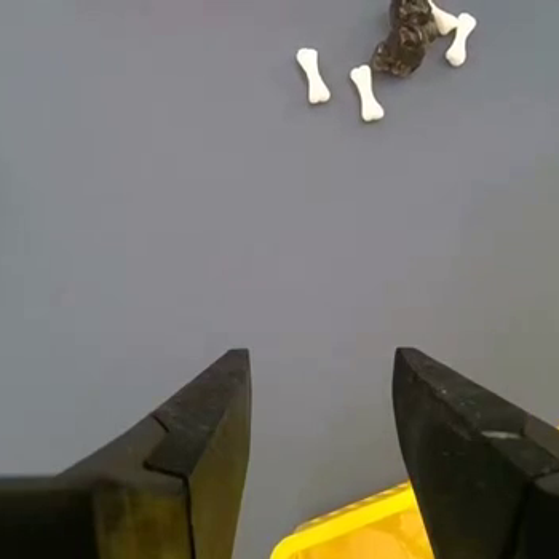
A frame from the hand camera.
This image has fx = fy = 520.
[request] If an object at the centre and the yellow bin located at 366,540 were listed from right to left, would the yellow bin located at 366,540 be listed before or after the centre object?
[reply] Before.
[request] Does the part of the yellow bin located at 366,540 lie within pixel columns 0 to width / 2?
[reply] No.
